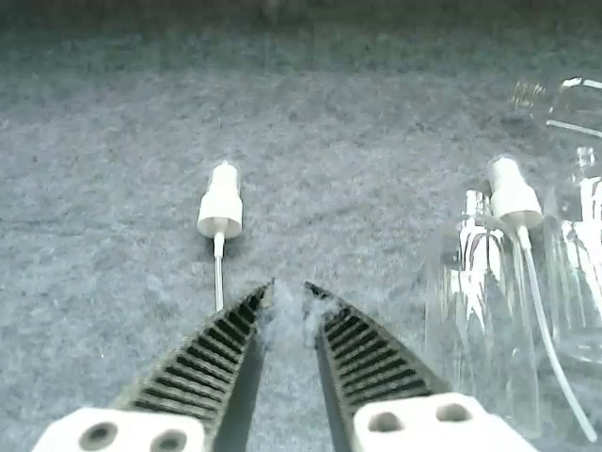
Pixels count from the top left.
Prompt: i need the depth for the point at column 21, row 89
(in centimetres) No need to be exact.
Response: 33

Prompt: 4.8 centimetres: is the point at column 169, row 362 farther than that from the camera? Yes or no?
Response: yes

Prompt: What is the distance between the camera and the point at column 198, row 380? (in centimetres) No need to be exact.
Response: 9

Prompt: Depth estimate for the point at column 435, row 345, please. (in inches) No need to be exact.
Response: 8

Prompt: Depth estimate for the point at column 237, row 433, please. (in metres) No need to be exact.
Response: 0.09

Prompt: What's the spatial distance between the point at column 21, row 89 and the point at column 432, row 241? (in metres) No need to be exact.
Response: 0.32

